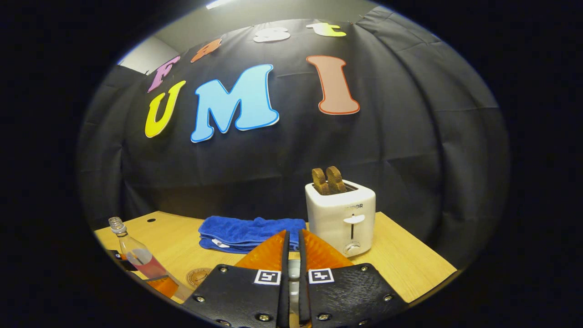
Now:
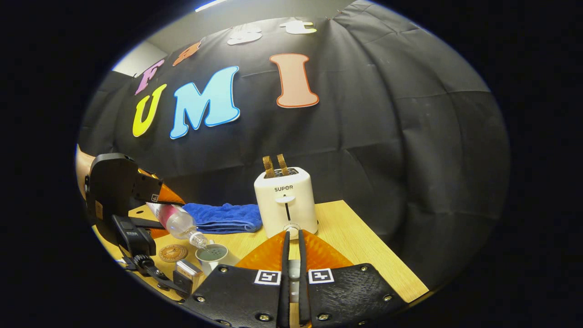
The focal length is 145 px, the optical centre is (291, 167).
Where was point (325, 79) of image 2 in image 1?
[364, 86]
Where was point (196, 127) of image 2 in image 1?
[224, 130]
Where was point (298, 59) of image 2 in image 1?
[335, 63]
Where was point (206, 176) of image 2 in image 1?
[235, 187]
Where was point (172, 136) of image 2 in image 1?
[193, 139]
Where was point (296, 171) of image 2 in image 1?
[353, 187]
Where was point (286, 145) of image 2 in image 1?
[326, 154]
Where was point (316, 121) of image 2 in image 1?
[358, 130]
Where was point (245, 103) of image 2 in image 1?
[283, 105]
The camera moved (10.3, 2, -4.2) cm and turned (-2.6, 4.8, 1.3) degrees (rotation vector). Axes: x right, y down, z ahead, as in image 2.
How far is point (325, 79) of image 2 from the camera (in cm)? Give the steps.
In image 1: (364, 86)
Lens distortion: too large to triangulate
Depth by eye ≈ 49.0 cm
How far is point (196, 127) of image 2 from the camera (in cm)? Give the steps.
In image 1: (224, 130)
Lens distortion: too large to triangulate
Depth by eye ≈ 46.9 cm
